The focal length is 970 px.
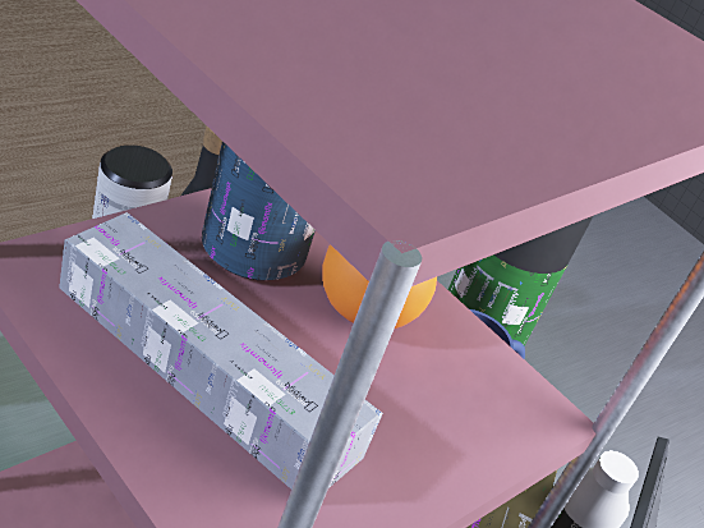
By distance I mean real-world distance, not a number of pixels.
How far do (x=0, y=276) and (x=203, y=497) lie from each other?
184 millimetres

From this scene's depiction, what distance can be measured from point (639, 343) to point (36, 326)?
73.8 cm

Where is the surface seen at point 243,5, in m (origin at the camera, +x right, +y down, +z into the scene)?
(-0.043, -0.101, 0.379)

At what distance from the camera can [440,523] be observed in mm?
503

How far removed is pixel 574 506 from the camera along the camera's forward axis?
756 mm

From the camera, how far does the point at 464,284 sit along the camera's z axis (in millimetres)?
897

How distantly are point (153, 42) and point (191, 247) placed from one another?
0.908 feet

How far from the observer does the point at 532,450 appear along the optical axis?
0.56 m

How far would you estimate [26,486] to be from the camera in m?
0.71

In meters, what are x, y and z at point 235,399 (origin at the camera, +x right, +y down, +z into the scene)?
(-0.059, 0.069, 0.492)

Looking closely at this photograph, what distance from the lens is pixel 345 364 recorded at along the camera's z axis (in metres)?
0.30

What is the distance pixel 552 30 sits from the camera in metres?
0.44

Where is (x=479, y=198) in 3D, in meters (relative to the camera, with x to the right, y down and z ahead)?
(0.041, -0.021, 0.316)

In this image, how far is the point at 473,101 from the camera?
36.8 cm

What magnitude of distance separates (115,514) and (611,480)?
368 millimetres

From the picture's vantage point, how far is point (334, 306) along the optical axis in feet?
1.93
